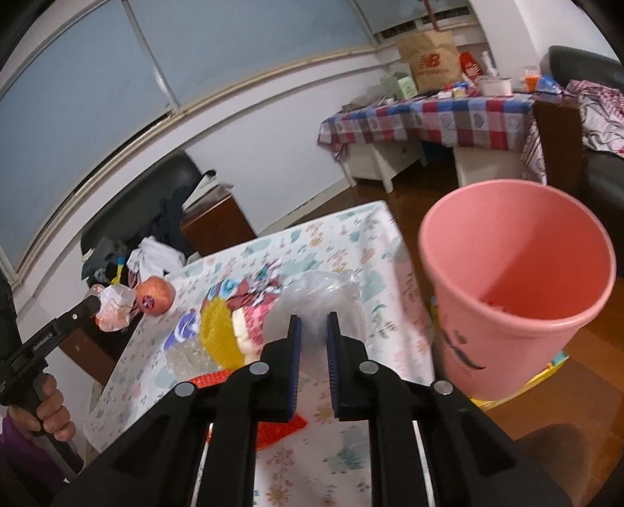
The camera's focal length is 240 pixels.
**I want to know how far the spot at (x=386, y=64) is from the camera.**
Roughly 1475 mm.

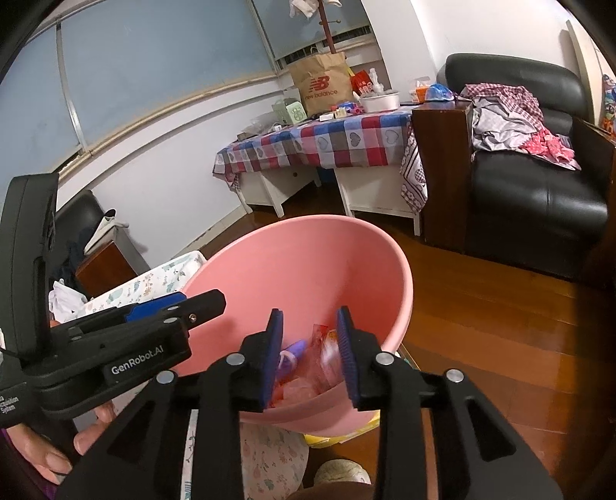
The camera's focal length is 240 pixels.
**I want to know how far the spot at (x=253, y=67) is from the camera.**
Roughly 1398 mm.

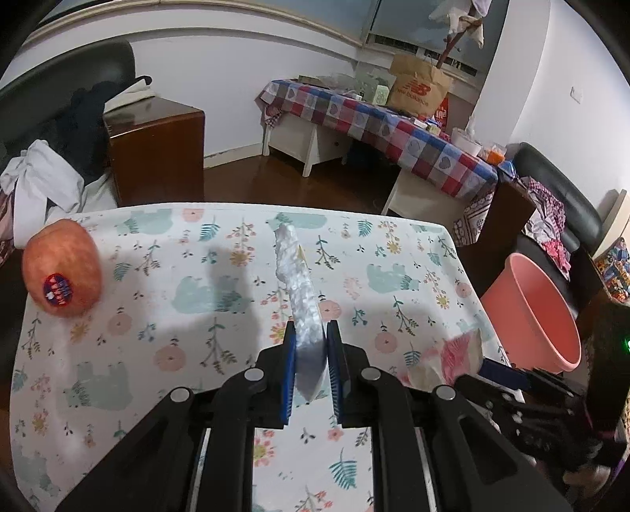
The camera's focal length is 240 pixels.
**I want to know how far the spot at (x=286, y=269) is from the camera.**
Roughly 124 mm.

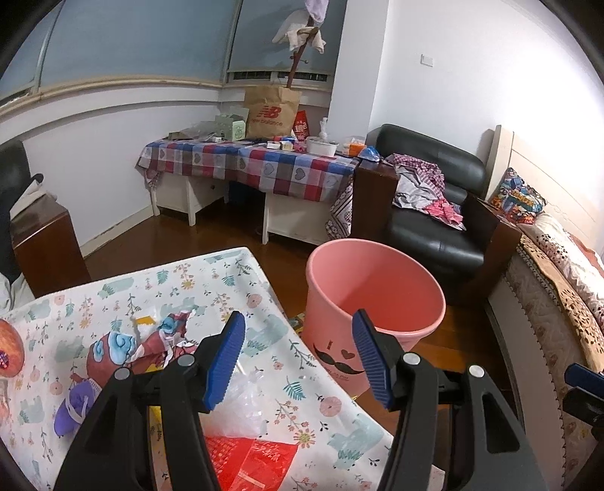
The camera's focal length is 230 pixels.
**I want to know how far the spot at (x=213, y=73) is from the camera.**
Roughly 1353 mm.

